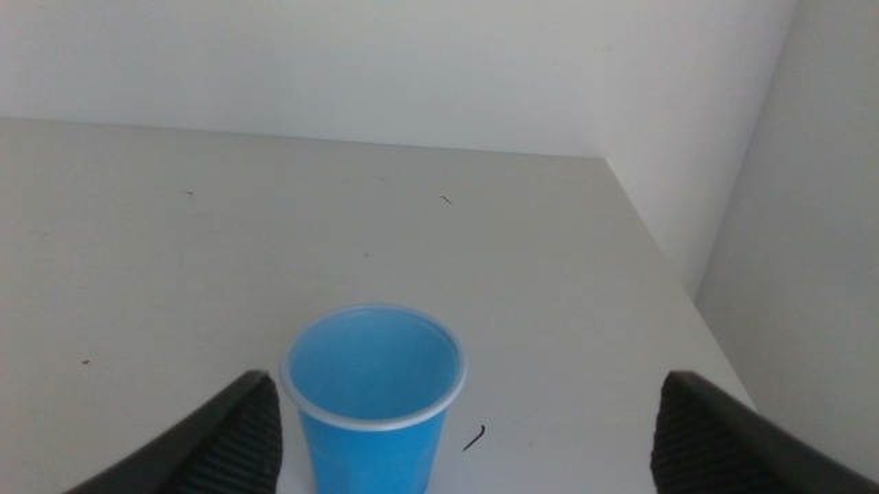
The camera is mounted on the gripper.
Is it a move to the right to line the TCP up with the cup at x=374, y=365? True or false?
false

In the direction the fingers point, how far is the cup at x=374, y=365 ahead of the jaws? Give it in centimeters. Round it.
14 centimeters

